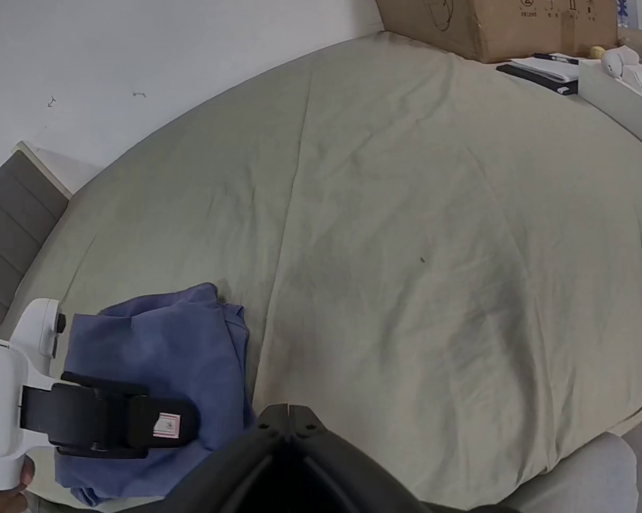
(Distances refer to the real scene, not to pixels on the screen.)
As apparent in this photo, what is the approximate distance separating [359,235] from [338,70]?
1.875 feet

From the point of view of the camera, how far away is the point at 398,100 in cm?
45.1

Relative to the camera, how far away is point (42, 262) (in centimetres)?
65.7

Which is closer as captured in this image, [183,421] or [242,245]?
[183,421]

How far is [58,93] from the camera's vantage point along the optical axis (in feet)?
2.488

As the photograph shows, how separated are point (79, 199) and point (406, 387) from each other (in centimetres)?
125.9

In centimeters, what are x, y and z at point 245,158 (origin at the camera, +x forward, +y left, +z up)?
(48.1, 12.3, 16.8)

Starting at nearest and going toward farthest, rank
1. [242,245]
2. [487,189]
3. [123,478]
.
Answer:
[123,478] < [487,189] < [242,245]

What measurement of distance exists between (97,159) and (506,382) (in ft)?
4.750

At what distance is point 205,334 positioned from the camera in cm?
22.4

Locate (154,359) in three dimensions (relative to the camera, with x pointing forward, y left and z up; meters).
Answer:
(0.207, 0.133, -0.082)

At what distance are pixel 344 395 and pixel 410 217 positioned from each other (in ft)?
0.569

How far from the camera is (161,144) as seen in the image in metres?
0.802

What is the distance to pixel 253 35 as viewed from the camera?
0.855 meters

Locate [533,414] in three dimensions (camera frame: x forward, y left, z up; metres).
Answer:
(0.146, -0.140, -0.095)

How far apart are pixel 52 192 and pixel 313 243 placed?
133.9 cm

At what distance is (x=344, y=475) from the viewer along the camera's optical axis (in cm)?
6.0

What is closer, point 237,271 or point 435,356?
point 435,356

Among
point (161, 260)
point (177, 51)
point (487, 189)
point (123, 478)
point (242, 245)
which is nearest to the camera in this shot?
point (123, 478)

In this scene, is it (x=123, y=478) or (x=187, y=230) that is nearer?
(x=123, y=478)

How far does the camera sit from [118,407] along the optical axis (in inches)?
5.36

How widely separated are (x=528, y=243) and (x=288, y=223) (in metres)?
0.242

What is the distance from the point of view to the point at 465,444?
0.150 meters
